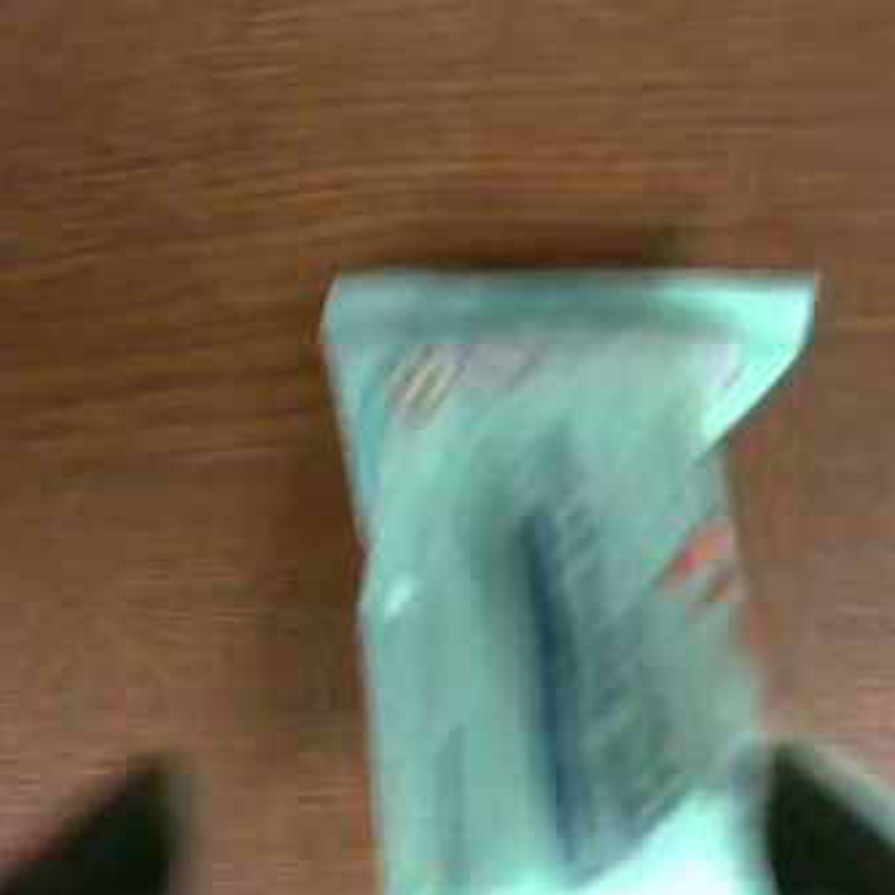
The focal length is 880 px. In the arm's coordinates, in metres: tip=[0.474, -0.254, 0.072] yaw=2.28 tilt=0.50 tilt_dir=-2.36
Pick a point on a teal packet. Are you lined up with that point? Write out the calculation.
Teal packet: pixel (549, 512)
Spot straight below the gripper: (473, 745)
Offset right in the image: about 0.010 m
Offset up in the image: about 0.032 m
Image right, in the arm's axes = (cos(yaw), sin(yaw)) = (cos(2.28), sin(2.28)) = (-0.651, 0.759)
Image up, in the arm's axes = (-sin(yaw), cos(yaw)) = (-0.759, -0.651)
Move = offset right * image right + offset up * image up = 0.010 * (-0.651, 0.759) + 0.032 * (-0.759, -0.651) = (-0.031, -0.013) m
Target = tip + move = (0.474, -0.254) + (-0.031, -0.013) = (0.443, -0.267) m
Length of the move = sqrt((-0.031)^2 + (-0.013)^2) = 0.034 m
Lined up (within 0.02 m)? 0.034 >= 0.02, so no
